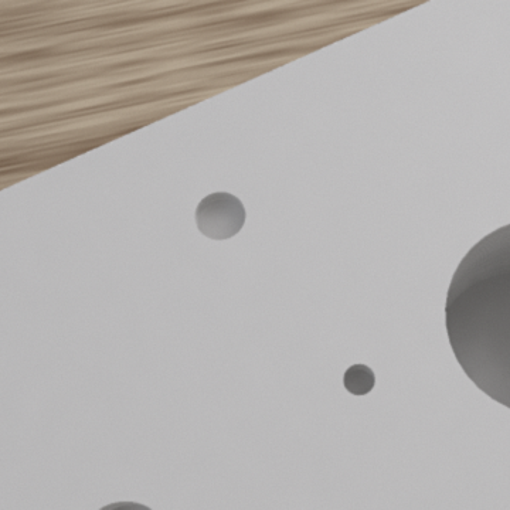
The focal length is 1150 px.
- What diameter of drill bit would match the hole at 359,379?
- 0.6 centimetres
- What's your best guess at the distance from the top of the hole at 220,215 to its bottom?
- 0.5 centimetres
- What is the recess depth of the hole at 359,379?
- 0.6 centimetres
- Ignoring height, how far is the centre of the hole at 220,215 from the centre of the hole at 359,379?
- 4.5 centimetres
